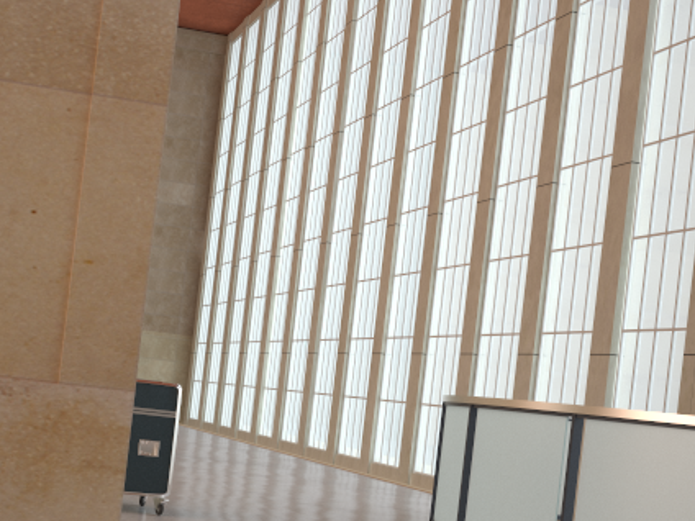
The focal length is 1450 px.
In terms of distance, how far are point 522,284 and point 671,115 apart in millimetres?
6226

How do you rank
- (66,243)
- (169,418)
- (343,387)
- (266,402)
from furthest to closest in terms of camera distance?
1. (266,402)
2. (343,387)
3. (169,418)
4. (66,243)

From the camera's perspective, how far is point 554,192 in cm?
2991

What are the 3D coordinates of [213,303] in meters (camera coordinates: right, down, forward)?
(-5.67, 1.85, 61.34)

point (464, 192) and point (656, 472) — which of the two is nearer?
point (656, 472)

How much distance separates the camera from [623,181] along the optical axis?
26940 mm

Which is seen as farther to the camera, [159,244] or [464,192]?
[159,244]

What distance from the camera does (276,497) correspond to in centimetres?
2163

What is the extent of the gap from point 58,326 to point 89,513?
1351 mm

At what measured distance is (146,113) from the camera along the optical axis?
34.3 feet

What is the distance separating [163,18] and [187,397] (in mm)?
54598

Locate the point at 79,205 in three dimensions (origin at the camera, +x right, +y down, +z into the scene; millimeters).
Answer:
(-1904, -389, 10279)

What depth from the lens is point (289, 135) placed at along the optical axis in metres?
52.3

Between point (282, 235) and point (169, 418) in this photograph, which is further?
point (282, 235)

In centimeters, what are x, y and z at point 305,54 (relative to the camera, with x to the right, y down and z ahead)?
(-151, -725, 5220)

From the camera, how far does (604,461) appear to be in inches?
523

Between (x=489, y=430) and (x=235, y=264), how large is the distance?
4328 centimetres

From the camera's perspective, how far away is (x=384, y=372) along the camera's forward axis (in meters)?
38.9

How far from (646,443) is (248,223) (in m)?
45.3

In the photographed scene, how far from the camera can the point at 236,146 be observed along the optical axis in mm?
61699

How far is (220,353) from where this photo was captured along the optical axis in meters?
59.5

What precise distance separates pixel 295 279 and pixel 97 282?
1512 inches

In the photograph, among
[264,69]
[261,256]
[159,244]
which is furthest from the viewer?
[159,244]
